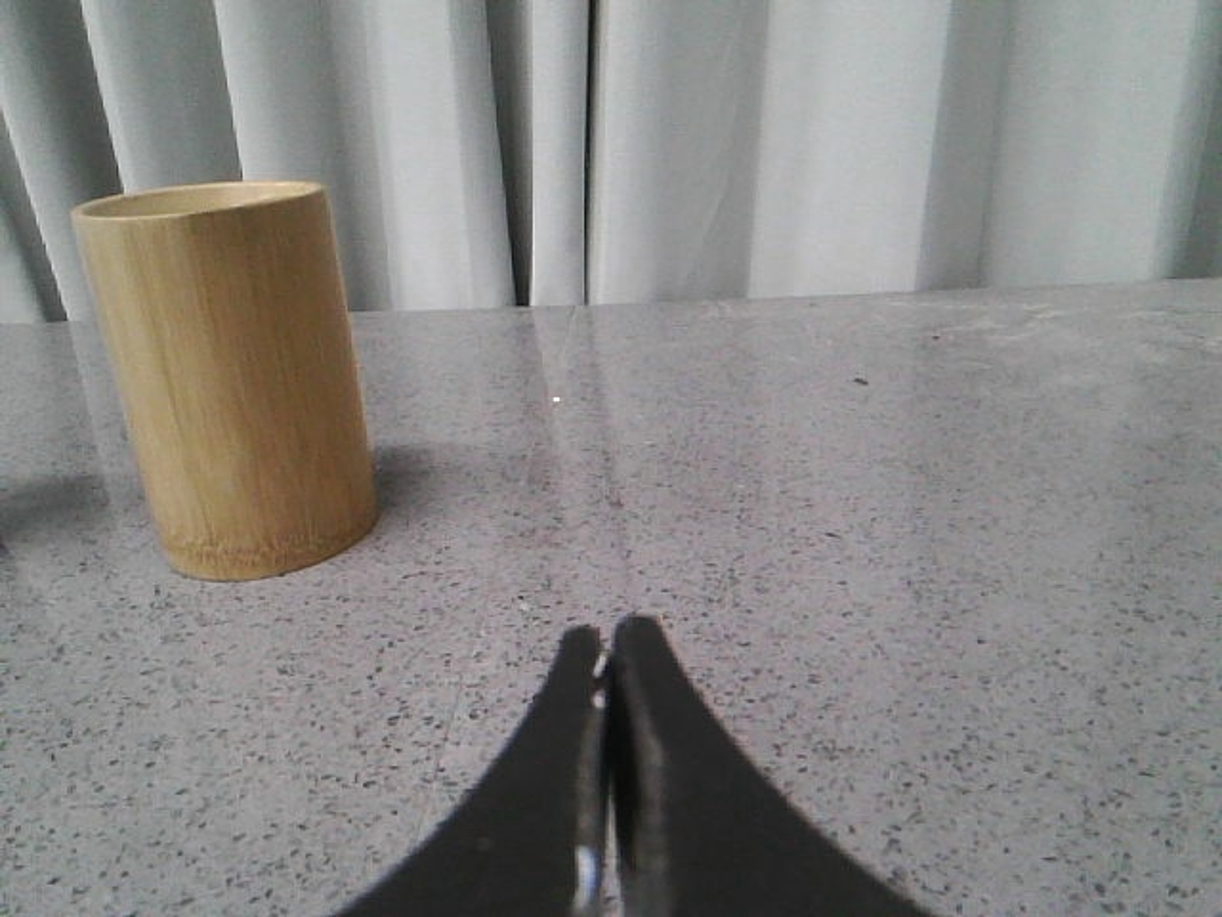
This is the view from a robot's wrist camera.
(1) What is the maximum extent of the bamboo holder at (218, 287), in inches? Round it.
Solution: 6
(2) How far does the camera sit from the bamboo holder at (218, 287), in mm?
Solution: 295
